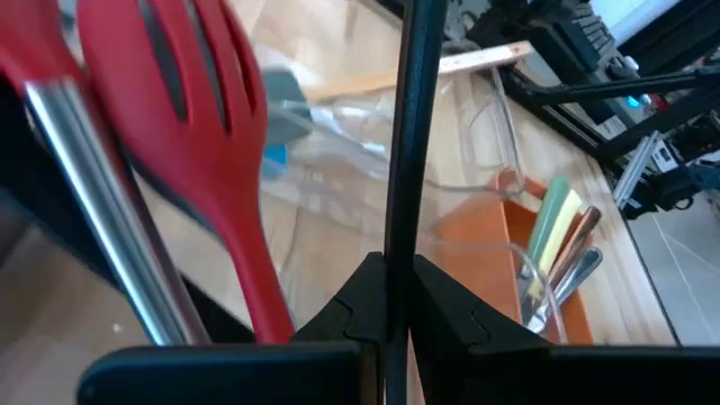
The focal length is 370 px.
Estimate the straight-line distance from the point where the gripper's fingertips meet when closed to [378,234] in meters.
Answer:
0.189

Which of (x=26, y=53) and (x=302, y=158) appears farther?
(x=302, y=158)

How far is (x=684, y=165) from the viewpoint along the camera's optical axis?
797 millimetres

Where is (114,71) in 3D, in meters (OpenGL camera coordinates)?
(-0.067, 0.036, -0.097)

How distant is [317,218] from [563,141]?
1.903ft

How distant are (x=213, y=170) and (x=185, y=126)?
15mm

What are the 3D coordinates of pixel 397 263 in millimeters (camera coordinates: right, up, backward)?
(8, -14, -87)

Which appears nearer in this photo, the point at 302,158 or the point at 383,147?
the point at 302,158

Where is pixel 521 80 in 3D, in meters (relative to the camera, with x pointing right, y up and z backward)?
(0.280, 0.222, -0.642)

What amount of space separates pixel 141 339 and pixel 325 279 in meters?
0.112

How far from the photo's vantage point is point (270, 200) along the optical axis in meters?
0.257

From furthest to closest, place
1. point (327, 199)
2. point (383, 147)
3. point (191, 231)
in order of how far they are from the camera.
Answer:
point (383, 147) > point (327, 199) > point (191, 231)

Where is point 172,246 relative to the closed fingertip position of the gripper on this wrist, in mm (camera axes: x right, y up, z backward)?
(-118, -4, -96)

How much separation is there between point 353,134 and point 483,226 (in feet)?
0.475

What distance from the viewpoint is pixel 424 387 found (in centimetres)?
8.3

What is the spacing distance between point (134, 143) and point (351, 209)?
202 mm

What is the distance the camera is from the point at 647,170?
2.733 ft

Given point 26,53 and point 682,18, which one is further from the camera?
point 682,18

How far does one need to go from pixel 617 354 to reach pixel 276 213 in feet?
0.773

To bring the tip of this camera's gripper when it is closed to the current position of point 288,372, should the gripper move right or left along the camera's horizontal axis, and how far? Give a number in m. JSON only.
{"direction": "left", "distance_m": 0.017}

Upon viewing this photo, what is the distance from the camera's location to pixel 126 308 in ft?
0.585

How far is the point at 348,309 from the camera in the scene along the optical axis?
0.070 metres

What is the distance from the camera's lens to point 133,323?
177 millimetres

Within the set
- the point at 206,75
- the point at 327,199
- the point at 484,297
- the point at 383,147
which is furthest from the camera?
the point at 383,147

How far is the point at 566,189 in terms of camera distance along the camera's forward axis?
0.326 meters

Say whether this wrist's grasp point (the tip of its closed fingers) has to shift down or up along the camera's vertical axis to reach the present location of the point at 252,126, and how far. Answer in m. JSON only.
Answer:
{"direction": "up", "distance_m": 0.046}

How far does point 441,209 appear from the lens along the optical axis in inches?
14.13
